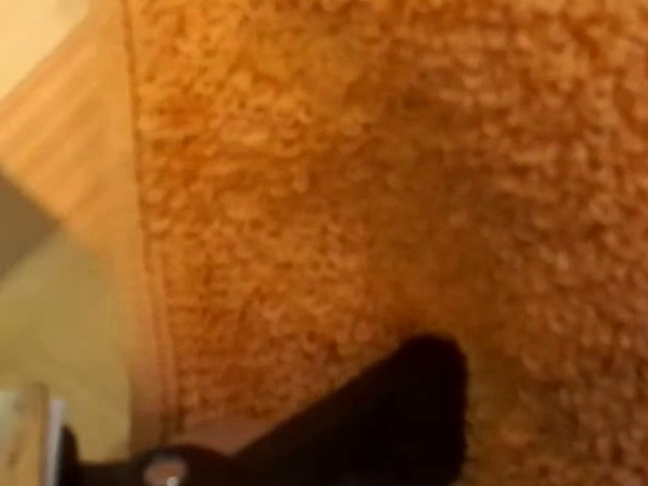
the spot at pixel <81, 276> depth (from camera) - 23.9 centimeters.
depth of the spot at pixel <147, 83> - 11.9 centimeters.
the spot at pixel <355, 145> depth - 12.1 centimeters.
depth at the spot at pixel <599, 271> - 11.9 centimeters.
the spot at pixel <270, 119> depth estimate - 12.1 centimeters.
